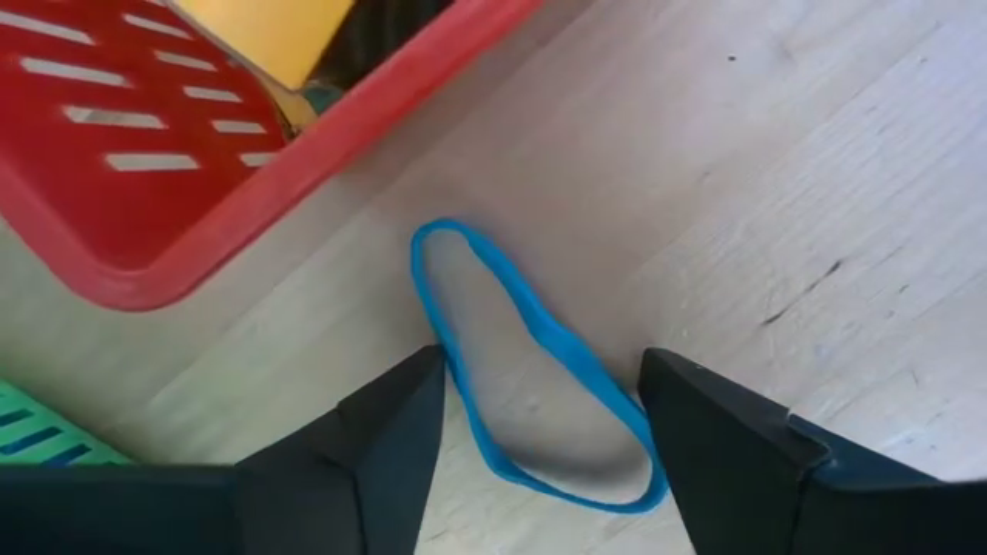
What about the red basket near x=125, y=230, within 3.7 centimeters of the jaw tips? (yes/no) no
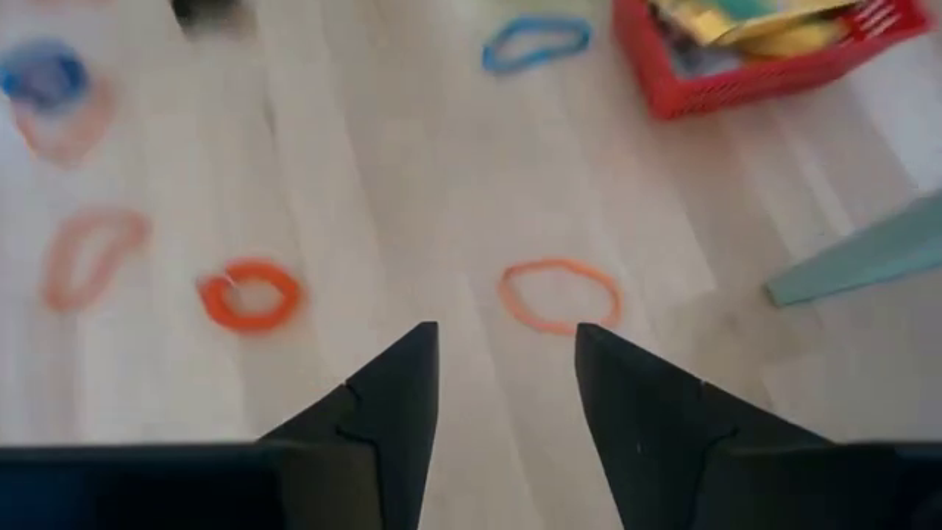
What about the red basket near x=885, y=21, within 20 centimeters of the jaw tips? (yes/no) no
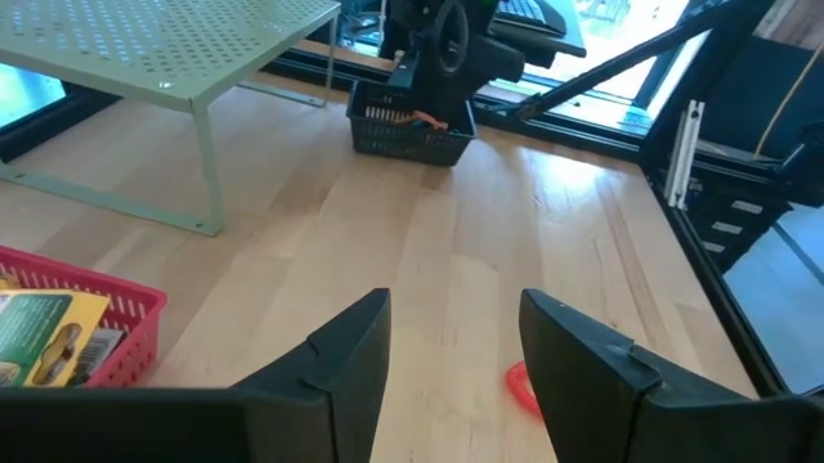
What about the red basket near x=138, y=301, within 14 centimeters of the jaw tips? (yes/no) no
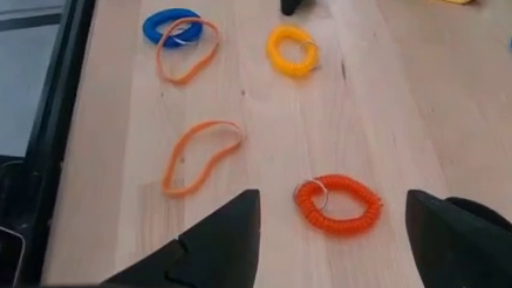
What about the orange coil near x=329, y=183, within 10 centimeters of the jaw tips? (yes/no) no
